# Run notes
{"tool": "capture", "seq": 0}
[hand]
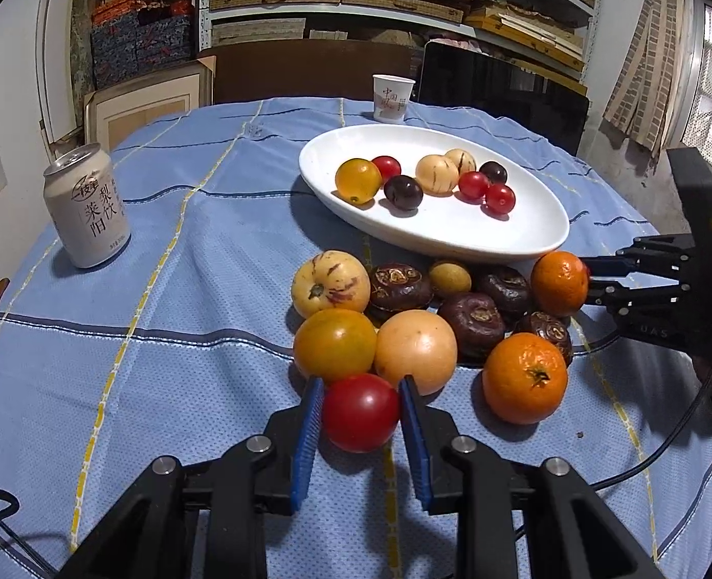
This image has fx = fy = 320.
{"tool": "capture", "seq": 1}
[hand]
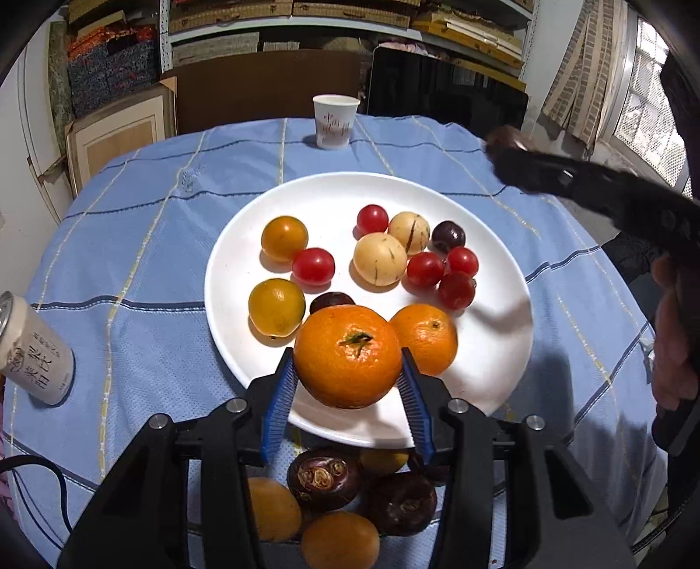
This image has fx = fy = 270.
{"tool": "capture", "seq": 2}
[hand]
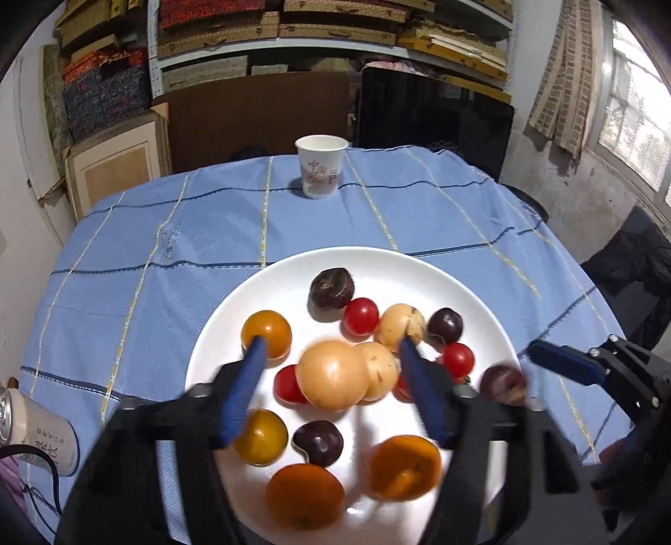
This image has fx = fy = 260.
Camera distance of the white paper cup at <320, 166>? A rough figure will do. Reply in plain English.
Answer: Maybe 13 inches.
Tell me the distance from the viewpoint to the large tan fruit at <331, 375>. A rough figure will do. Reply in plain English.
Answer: Roughly 5 inches from the viewpoint.
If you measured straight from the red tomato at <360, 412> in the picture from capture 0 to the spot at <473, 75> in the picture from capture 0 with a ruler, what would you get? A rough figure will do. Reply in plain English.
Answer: It's about 58 inches.
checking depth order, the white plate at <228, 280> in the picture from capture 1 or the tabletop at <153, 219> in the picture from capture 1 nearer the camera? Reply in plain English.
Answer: The white plate, by the look of it.
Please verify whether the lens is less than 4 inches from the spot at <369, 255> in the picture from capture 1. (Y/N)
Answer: N
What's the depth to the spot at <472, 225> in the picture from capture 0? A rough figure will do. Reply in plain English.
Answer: Approximately 10 inches.
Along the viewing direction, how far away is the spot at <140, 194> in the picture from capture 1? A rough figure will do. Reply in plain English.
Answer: Looks like 11 inches.
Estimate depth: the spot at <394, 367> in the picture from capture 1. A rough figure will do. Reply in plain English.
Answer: It's 4 inches away.
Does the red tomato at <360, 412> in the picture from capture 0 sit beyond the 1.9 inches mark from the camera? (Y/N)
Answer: Y
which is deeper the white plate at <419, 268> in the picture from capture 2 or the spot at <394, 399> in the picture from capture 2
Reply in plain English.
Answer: The white plate at <419, 268> in the picture from capture 2, it's more distant.
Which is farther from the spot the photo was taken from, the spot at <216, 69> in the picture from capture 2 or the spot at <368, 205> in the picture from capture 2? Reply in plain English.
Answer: The spot at <216, 69> in the picture from capture 2, it's more distant.
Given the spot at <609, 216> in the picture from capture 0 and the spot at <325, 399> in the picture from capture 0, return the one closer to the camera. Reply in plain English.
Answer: The nearer one is the spot at <325, 399> in the picture from capture 0.
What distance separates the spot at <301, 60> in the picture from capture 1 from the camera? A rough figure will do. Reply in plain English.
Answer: The camera is 33 inches from the spot at <301, 60> in the picture from capture 1.
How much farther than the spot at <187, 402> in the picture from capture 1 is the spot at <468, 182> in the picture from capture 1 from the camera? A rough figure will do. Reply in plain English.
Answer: Around 9 inches, I think.
